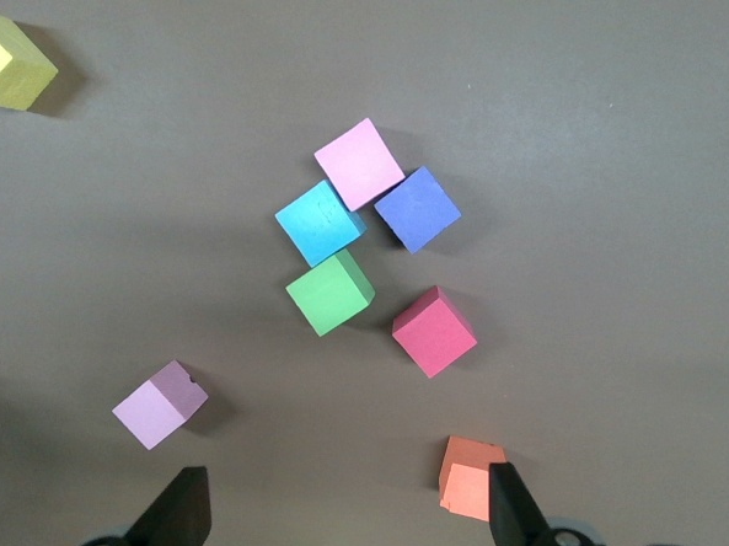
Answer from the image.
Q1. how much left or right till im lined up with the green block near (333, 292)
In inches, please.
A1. 1.3 to the left

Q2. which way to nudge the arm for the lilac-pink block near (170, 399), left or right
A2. left

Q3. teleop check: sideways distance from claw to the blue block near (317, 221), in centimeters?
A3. 4.6 to the left

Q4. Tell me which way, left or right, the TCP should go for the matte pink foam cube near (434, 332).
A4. right

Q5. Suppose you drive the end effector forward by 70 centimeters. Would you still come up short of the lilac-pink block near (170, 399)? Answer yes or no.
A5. No.

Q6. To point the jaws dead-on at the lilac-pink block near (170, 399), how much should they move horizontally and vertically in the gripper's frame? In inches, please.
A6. 8.4 to the left / 3.5 down

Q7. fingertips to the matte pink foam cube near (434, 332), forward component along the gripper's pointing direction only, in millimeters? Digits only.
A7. 299

